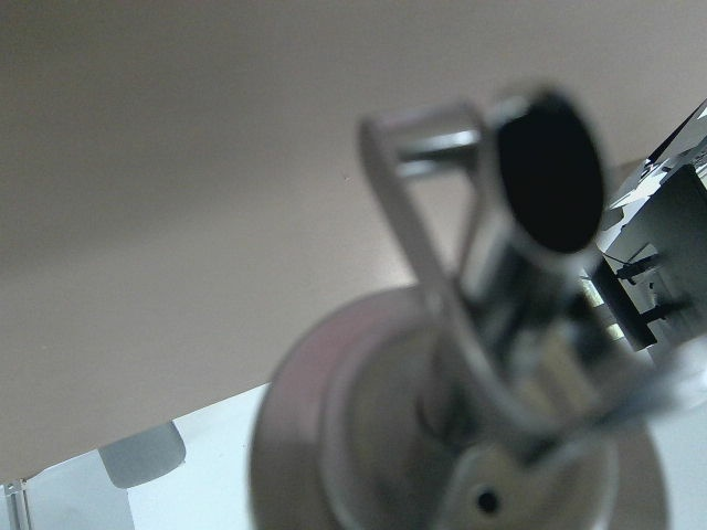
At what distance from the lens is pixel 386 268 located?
0.704 m

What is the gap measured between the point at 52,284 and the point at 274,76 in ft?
0.846

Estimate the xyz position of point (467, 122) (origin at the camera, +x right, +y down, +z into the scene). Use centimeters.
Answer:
(3.8, -4.7, 17.0)

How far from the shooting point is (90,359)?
58.7 cm

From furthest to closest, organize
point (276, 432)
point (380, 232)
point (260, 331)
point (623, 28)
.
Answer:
point (260, 331), point (380, 232), point (623, 28), point (276, 432)

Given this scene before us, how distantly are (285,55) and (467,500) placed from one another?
0.238 metres

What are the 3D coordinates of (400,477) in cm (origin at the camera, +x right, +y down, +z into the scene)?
(1.8, 8.4, 19.9)

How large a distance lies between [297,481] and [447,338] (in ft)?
0.315

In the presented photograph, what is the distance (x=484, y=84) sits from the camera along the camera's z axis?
0.383 m

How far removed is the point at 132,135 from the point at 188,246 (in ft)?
0.509

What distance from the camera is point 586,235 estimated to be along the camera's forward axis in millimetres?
126

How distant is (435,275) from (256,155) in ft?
0.753

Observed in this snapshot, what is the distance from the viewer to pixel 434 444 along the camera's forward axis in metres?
0.195

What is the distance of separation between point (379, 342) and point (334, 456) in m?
0.050

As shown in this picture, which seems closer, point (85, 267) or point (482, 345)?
point (482, 345)

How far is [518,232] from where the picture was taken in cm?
12.0

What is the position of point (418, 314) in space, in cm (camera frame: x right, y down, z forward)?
(3.0, 2.4, 24.0)

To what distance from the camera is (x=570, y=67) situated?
40.8cm

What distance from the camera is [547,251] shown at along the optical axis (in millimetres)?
129

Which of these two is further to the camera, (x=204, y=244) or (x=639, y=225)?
(x=639, y=225)

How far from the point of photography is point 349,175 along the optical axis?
430 millimetres

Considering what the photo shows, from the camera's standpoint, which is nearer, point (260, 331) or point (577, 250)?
point (577, 250)

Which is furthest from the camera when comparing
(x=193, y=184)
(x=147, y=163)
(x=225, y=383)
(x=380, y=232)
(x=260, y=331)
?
(x=225, y=383)
